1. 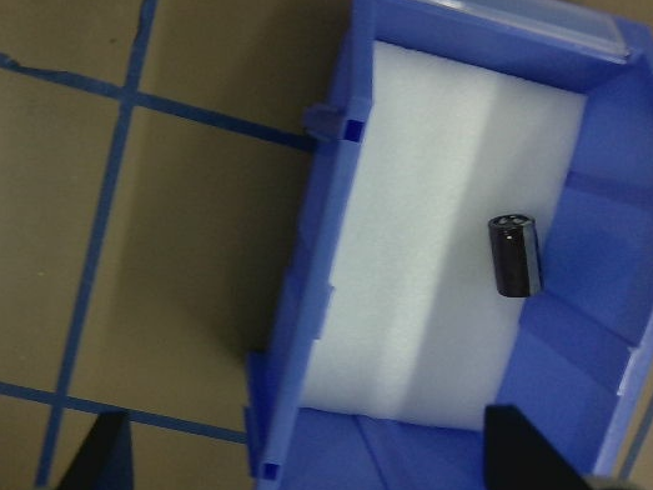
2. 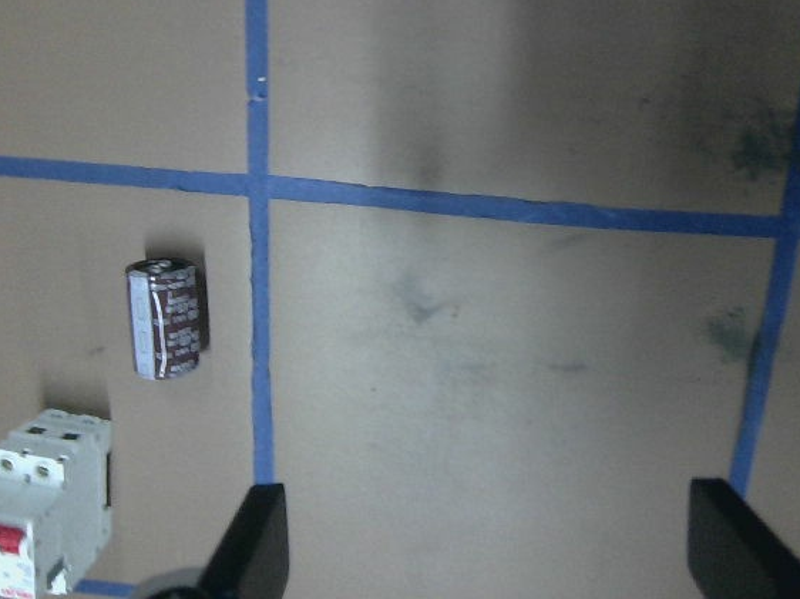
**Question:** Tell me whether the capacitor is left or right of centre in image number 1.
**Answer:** Right.

